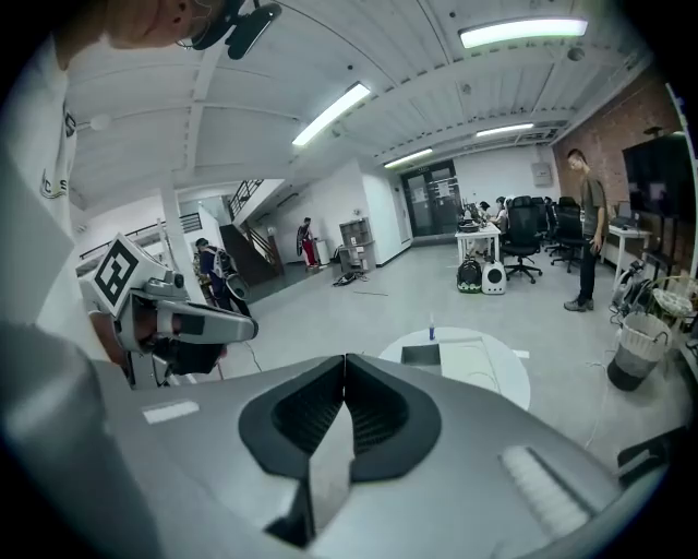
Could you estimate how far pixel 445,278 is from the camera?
about 252 centimetres

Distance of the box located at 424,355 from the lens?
about 49 centimetres

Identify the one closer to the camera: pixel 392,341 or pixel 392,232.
pixel 392,341

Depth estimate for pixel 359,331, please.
about 184 centimetres

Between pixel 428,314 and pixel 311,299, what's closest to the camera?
pixel 428,314

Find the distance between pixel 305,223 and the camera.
about 451 centimetres

